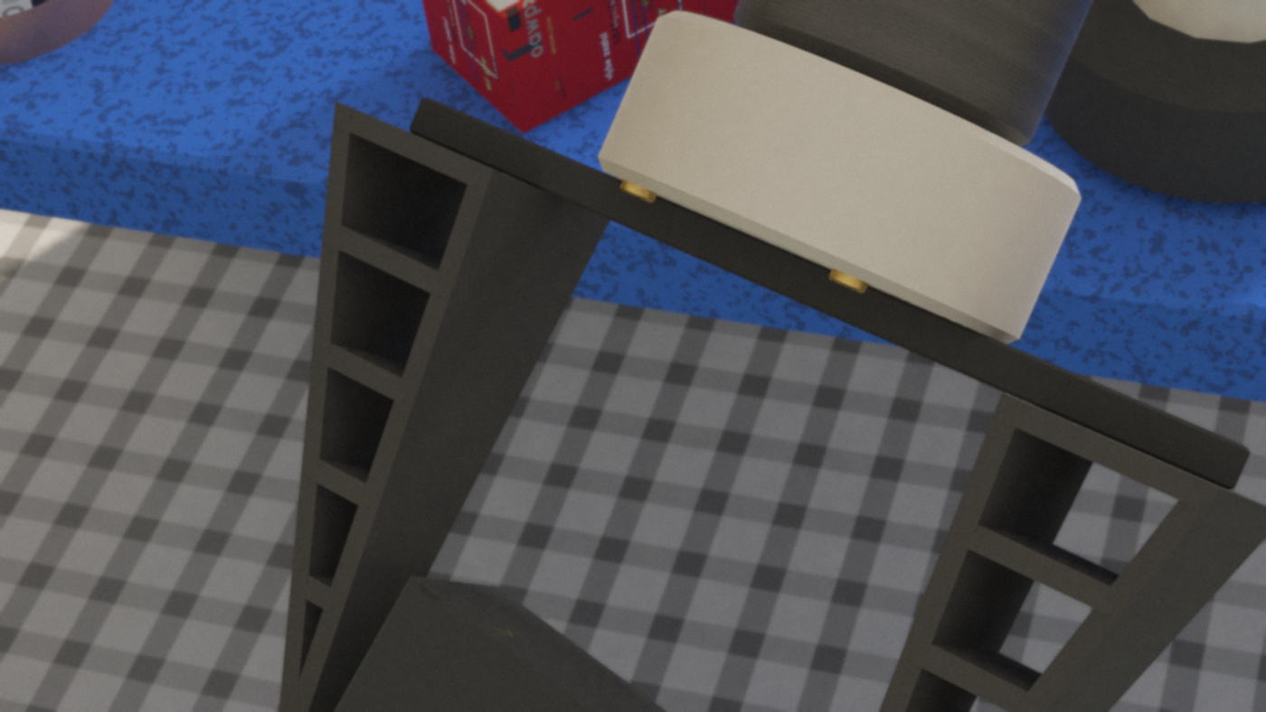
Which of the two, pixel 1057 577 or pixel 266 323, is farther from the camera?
pixel 266 323

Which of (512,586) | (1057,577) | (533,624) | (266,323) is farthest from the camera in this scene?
(266,323)

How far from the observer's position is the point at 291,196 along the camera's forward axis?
597 millimetres

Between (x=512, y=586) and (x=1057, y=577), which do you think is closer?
(x=1057, y=577)

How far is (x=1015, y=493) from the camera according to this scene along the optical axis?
316 mm

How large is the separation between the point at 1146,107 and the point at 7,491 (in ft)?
4.021

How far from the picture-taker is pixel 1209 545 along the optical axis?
307mm

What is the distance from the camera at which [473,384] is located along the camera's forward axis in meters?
0.364

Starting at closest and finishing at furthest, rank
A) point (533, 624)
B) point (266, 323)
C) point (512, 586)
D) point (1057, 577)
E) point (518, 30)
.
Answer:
point (1057, 577), point (533, 624), point (518, 30), point (512, 586), point (266, 323)

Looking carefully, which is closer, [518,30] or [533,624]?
[533,624]

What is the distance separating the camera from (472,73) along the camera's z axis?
601 mm

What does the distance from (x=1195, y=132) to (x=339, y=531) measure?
0.247 meters

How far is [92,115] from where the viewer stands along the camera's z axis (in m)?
0.614

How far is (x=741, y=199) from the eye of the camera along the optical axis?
31.3cm

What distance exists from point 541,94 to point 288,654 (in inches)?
9.84

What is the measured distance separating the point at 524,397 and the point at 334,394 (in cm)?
128.0

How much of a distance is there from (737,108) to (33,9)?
354 millimetres

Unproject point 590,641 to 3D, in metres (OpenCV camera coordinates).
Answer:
(-0.026, 0.175, 1.498)

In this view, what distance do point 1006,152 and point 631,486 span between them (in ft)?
4.167

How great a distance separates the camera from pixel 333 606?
0.359 m

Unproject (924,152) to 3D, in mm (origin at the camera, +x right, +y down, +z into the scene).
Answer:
(37, -26, 311)

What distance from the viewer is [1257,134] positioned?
53.1 centimetres

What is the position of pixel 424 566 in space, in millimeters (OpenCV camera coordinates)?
(-32, 32, 373)
